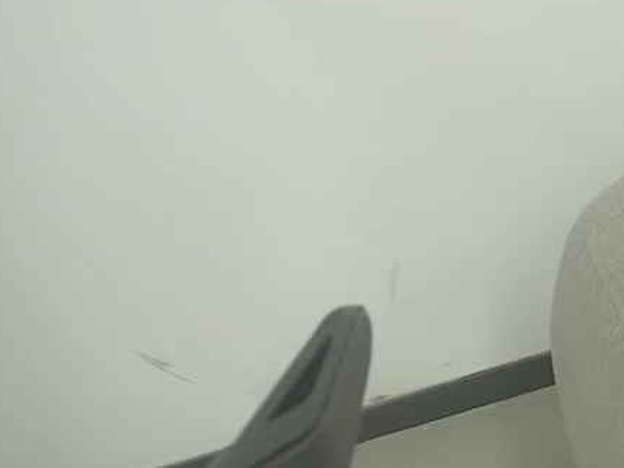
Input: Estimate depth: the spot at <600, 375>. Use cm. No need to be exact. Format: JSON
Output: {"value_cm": 32}
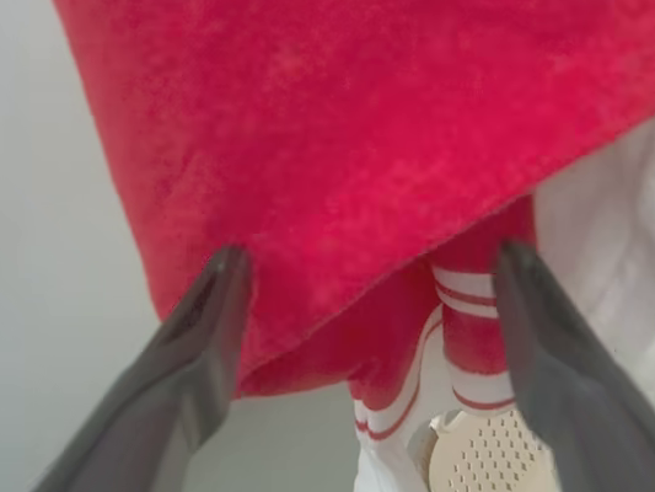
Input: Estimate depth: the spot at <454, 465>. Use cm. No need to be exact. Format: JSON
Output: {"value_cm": 57}
